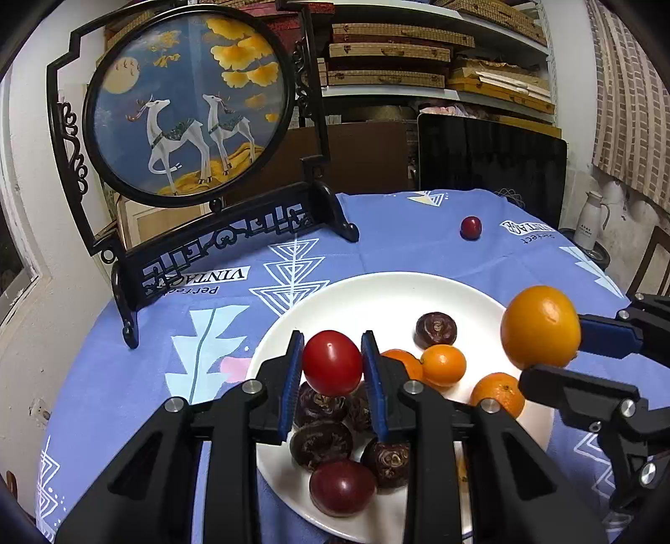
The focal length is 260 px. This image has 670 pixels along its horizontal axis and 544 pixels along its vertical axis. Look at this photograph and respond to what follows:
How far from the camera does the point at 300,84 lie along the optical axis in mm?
315

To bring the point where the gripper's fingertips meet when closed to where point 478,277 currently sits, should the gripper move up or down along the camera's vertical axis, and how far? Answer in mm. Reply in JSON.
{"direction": "up", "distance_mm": 32}

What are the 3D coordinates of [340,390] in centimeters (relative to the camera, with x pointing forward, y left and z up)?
(10.5, -0.4, -5.0)

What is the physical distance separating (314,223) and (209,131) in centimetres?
24.1

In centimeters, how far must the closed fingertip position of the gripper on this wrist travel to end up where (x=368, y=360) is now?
3.6

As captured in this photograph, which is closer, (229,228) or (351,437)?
(351,437)

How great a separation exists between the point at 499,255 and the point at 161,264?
1.674 ft

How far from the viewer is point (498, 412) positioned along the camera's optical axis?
5.9 cm

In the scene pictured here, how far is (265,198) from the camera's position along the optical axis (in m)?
0.376

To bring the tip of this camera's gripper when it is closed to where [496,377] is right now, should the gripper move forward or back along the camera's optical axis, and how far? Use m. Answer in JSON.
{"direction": "forward", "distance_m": 0.019}

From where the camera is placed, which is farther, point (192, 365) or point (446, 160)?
point (446, 160)

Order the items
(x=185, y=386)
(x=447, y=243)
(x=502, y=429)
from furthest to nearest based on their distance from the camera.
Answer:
(x=447, y=243) → (x=185, y=386) → (x=502, y=429)

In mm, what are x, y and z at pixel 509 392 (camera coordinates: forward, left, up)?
(137, -127, -84)

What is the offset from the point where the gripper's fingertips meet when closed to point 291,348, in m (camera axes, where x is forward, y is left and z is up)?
(-0.027, 0.016, 0.004)

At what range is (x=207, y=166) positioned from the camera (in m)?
0.300

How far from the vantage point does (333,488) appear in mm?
103

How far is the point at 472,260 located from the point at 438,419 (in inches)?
13.40

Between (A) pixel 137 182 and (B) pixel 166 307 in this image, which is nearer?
(A) pixel 137 182

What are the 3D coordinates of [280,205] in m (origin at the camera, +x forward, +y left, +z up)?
(0.398, 0.081, 0.112)

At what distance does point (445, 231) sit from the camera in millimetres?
419

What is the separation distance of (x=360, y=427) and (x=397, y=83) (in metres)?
1.185

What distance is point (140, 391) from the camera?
0.669ft

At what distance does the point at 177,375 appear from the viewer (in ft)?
0.737

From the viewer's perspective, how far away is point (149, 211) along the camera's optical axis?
99.5cm

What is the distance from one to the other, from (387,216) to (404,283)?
0.802ft

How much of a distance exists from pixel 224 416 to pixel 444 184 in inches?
46.67

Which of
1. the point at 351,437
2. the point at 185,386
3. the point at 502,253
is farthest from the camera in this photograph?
the point at 502,253
